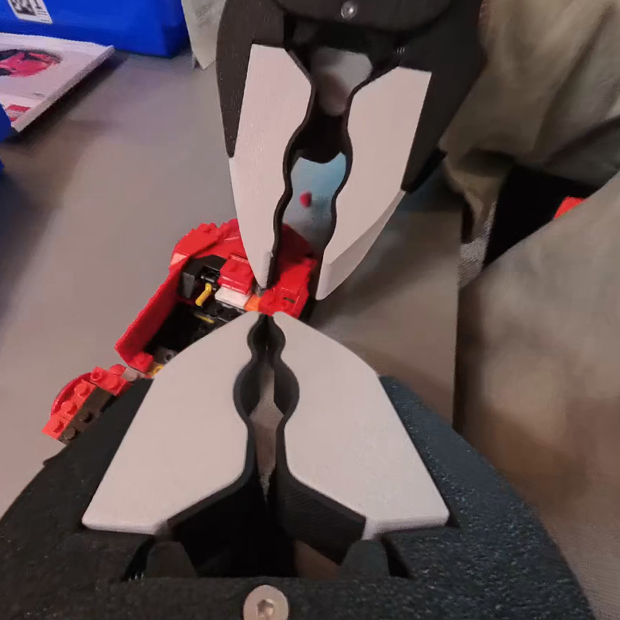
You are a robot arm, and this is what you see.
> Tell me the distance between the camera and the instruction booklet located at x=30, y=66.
31.6 cm
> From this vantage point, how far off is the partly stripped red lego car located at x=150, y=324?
16.9 cm
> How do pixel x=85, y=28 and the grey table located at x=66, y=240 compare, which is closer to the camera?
the grey table located at x=66, y=240
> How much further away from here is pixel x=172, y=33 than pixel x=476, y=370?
11.8 cm
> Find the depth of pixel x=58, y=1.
32.7 cm
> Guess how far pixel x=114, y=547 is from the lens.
5.5 cm
